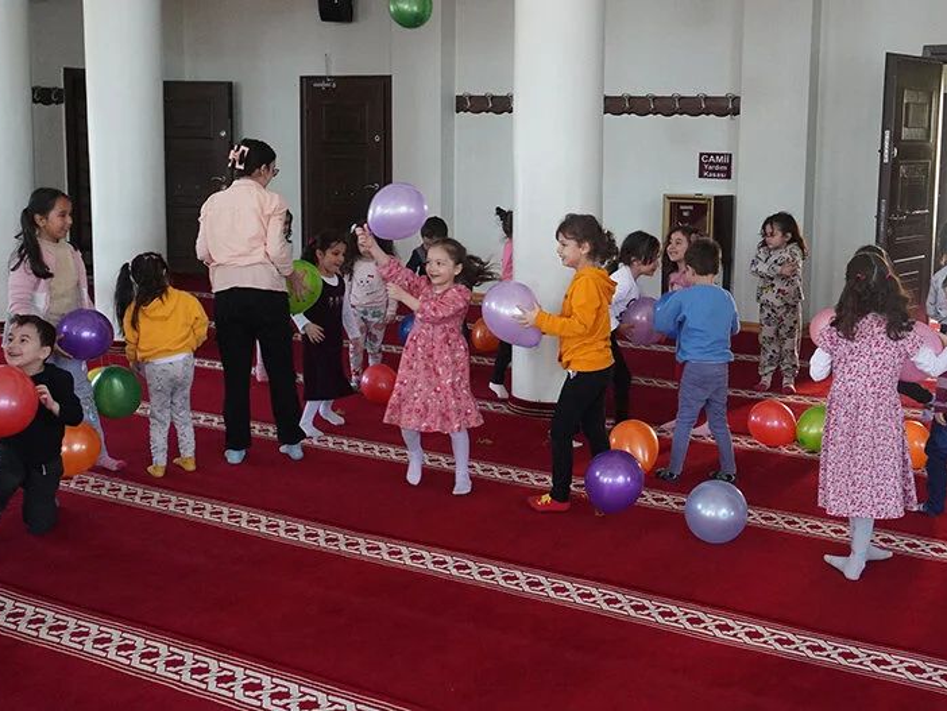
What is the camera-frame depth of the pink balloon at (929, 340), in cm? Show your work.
Edges: (932, 324), (915, 383)
Physical size across the line of sight ≈ 24.6 cm
Size in the image = √((932 - 915)² + (383 - 324)²) = 61 px
Focal length ≈ 1300 px
Distance from the camera = focal length · physical size / size in the image = 1300 · 24.6 / 61 = 524.3 cm
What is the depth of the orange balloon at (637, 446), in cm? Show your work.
Edges: (611, 429), (656, 461)
Physical size across the line of sight ≈ 28.2 cm
Size in the image = √((656 - 611)² + (461 - 429)²) = 55 px
Distance from the camera = focal length · physical size / size in the image = 1300 · 28.2 / 55 = 666.5 cm
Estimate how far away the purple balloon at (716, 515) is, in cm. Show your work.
Edges: (683, 512), (748, 511)
Physical size across the line of sight ≈ 28.1 cm
Size in the image = √((748 - 683)² + (512 - 511)²) = 65 px
Distance from the camera = focal length · physical size / size in the image = 1300 · 28.1 / 65 = 562.0 cm
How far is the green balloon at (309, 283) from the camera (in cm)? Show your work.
Edges: (304, 259), (294, 315)
Physical size across the line of sight ≈ 32.0 cm
Size in the image = √((304 - 294)² + (315 - 259)²) = 57 px
Distance from the camera = focal length · physical size / size in the image = 1300 · 32.0 / 57 = 729.8 cm
